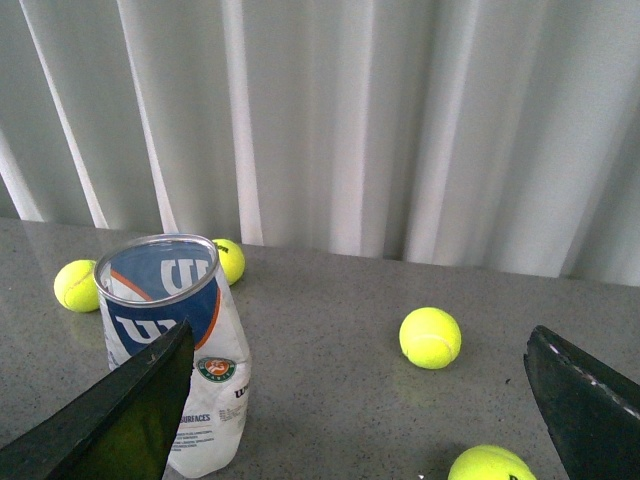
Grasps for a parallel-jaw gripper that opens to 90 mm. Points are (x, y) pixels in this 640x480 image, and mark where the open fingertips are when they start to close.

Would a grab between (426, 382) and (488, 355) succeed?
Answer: No

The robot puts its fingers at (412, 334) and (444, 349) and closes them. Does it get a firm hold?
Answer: No

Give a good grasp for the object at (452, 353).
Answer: [[390, 330], [469, 351]]

